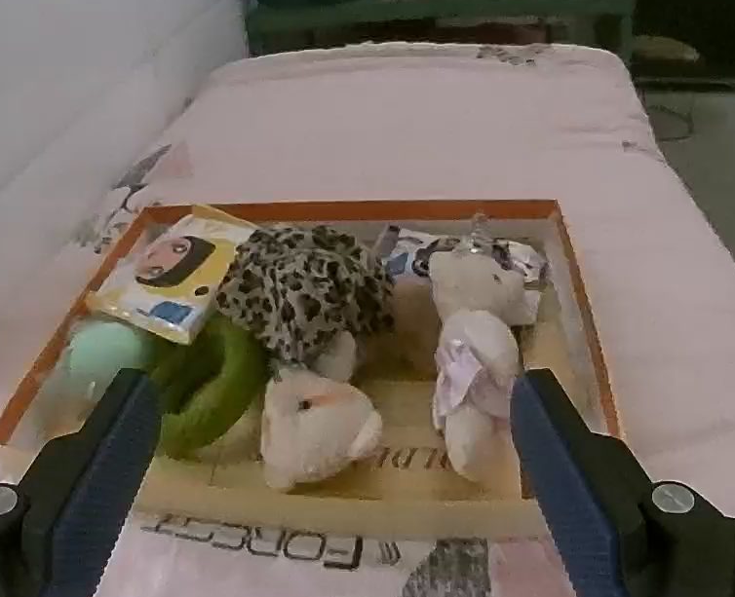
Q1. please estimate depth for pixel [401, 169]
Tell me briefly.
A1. I'd say 50.5 centimetres.

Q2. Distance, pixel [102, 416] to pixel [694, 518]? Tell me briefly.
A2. Somewhere around 9.5 centimetres.

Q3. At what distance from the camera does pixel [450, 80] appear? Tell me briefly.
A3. Roughly 64.8 centimetres.

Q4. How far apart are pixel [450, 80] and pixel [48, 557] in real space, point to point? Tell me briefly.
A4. Approximately 66.1 centimetres.

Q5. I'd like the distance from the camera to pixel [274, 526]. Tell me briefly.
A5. Somewhere near 24.8 centimetres.

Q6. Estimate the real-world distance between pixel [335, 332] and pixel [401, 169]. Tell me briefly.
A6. ~25.9 centimetres

